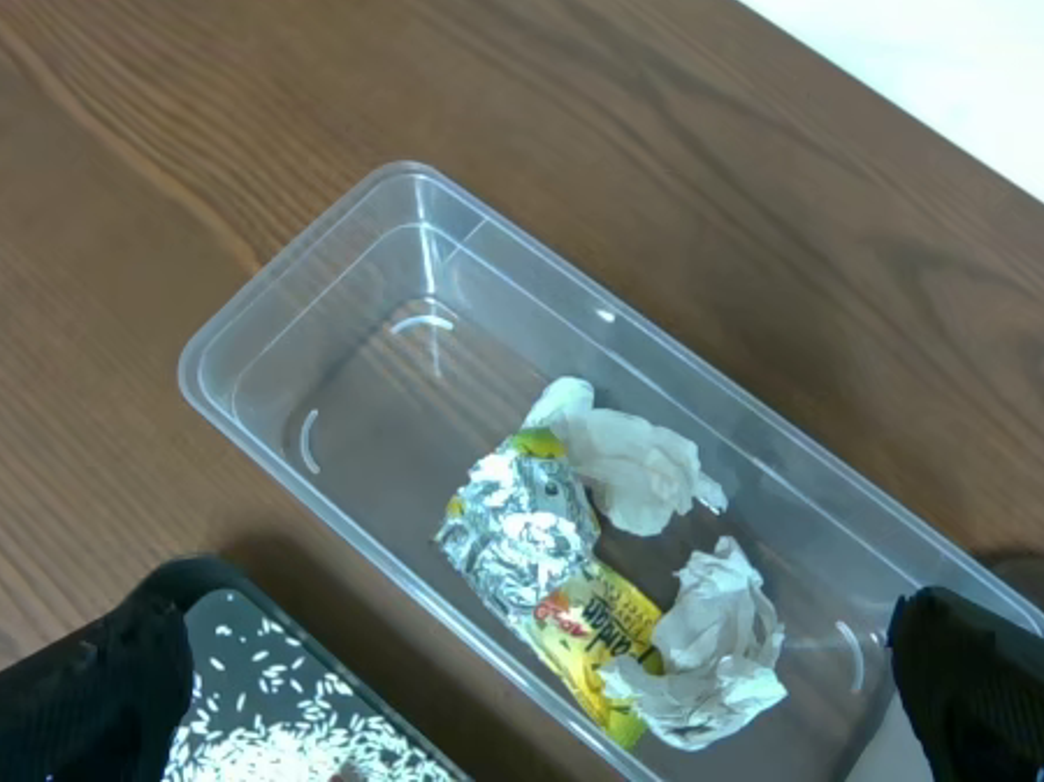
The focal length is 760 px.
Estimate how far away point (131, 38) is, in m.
0.44
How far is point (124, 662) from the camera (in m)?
0.08
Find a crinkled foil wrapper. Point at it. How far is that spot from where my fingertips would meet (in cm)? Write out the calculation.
Where the fingertips would meet: at (529, 632), depth ≈ 9.5 cm
Crinkled foil wrapper: at (518, 534), depth ≈ 31.5 cm
Forward = object depth - fingertip depth = 31.5 - 9.5 = 22.0 cm
Right of the fingertips ≈ -0.7 cm
Down from the fingertips ≈ 3.7 cm
Straight-line distance = sqrt(forward^2 + right^2 + down^2) = sqrt(22.0^2 + (-0.7)^2 + 3.7^2) = 22.3 cm
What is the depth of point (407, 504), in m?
0.36
